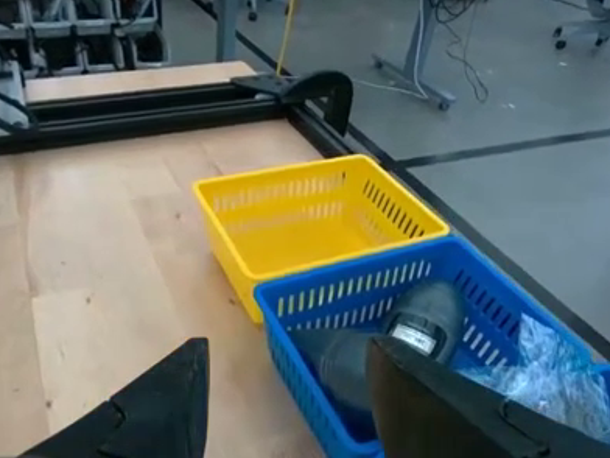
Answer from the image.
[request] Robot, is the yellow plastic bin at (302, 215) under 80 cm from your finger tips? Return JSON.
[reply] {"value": true}
